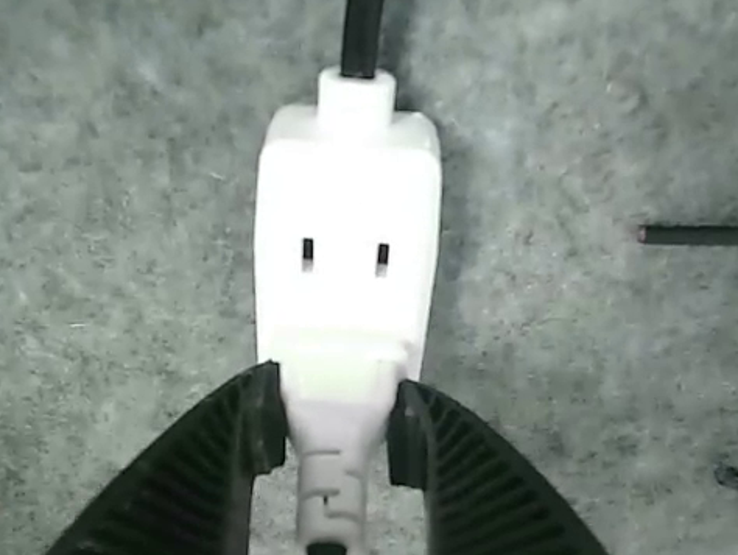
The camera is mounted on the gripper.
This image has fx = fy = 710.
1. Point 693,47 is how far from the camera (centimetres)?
roughly 11.5 cm
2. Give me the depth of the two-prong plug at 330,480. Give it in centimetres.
roughly 12.1 cm
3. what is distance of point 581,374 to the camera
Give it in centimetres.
roughly 15.0 cm
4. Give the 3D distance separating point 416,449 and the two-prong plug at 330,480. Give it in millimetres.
roughly 16 mm
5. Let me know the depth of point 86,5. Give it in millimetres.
roughly 121 mm
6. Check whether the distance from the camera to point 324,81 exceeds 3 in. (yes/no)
yes
